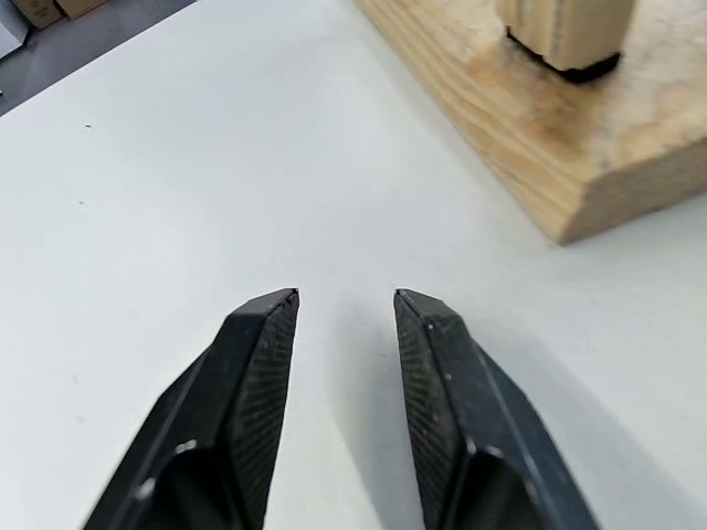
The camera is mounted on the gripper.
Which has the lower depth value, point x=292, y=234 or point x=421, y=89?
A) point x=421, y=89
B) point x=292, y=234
B)
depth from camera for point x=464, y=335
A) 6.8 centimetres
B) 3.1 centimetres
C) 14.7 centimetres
A)
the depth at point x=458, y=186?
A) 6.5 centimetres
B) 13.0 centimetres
B)
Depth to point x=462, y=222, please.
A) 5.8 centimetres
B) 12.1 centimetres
B)
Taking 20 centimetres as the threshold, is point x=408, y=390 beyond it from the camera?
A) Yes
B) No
B)
